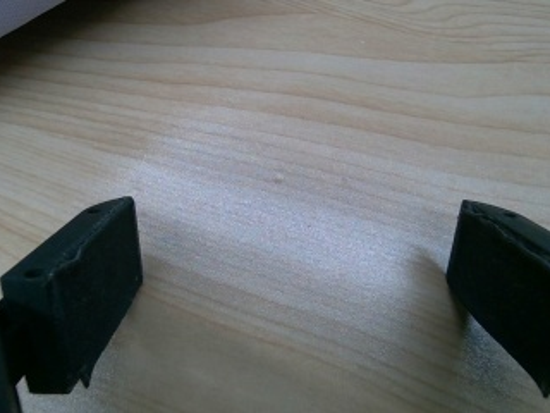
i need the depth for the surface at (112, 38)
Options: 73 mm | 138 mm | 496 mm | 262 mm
138 mm
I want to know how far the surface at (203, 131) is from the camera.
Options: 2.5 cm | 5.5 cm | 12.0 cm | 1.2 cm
12.0 cm
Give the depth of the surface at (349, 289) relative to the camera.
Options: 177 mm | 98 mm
98 mm
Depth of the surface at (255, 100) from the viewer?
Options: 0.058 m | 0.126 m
0.126 m
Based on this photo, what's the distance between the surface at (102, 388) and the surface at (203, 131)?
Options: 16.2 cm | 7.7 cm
7.7 cm
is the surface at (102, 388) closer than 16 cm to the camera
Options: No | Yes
Yes
